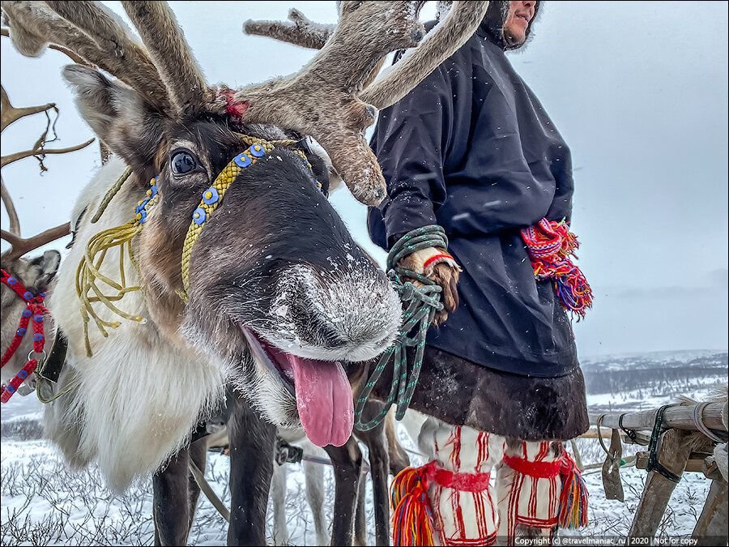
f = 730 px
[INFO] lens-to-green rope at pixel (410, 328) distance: 1.49 m
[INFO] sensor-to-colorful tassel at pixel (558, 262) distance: 1.69 m
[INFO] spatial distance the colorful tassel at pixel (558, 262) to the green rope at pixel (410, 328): 0.43 m
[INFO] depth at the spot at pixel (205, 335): 1.48 m
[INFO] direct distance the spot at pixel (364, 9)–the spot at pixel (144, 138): 0.54 m
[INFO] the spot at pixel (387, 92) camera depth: 1.61 m
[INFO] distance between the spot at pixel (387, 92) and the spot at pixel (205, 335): 0.66 m
